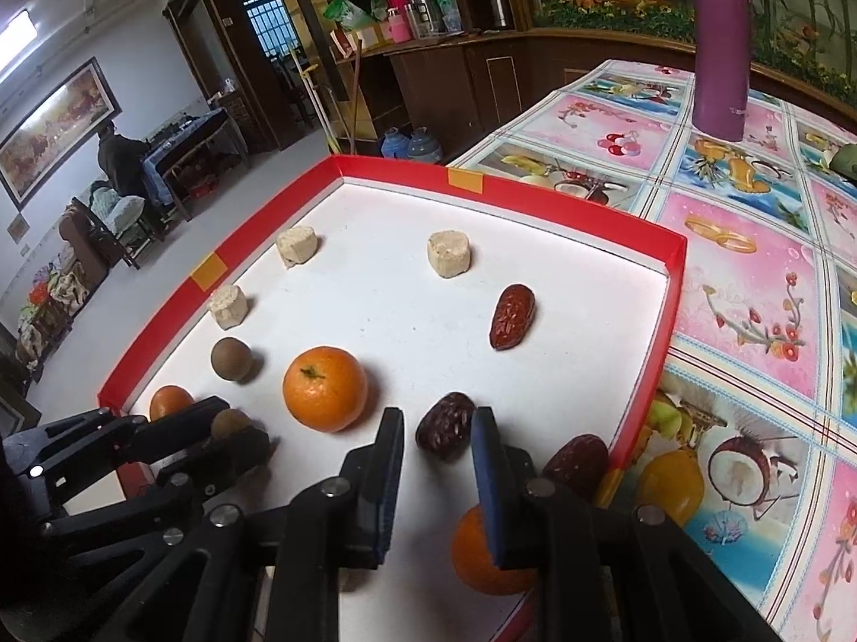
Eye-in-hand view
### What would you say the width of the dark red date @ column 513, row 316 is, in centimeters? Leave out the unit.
1.6

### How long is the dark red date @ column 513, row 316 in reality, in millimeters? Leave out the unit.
30

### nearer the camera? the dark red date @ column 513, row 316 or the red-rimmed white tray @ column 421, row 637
red-rimmed white tray

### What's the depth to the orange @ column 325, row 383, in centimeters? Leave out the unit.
13.1

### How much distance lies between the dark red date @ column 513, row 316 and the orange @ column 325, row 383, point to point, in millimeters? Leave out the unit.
82

